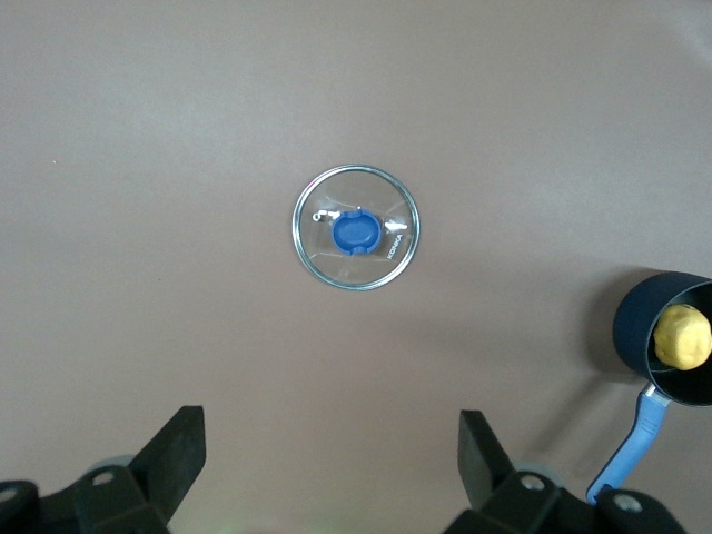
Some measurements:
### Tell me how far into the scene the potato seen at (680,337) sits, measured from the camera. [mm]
549

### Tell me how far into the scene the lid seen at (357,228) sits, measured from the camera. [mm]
539

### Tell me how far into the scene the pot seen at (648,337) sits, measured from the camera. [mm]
539

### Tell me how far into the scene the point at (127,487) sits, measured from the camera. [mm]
100

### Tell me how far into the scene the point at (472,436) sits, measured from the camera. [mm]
133

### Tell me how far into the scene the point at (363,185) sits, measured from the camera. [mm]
582

